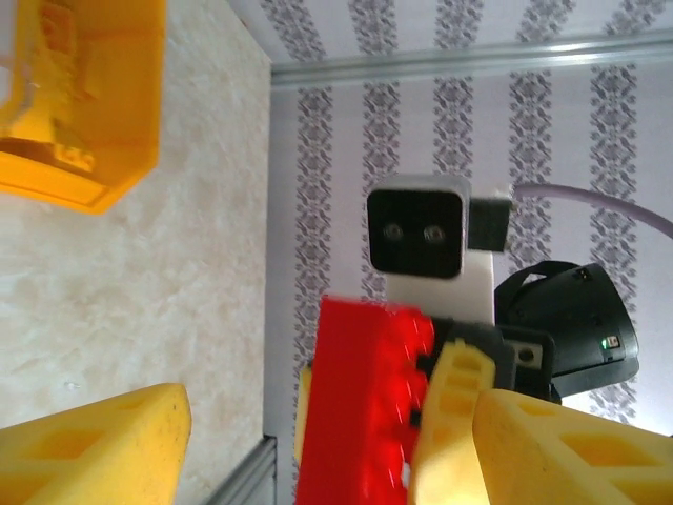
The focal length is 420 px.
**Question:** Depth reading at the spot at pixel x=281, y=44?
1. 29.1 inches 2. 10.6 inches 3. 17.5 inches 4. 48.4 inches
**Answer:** 1. 29.1 inches

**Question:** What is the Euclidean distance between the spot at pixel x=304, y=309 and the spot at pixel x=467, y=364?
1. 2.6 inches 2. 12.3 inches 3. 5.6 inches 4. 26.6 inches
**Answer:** 4. 26.6 inches

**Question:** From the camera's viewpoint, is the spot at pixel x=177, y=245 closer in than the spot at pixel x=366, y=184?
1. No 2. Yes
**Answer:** 2. Yes

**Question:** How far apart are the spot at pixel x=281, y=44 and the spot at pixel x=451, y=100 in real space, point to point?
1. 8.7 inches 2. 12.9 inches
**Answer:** 2. 12.9 inches

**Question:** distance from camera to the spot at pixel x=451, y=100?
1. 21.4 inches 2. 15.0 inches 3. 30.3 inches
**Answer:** 3. 30.3 inches

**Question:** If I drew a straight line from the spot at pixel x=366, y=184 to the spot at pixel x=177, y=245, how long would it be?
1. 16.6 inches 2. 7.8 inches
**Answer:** 1. 16.6 inches

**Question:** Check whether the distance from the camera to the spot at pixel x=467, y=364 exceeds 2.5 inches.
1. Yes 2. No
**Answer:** 1. Yes

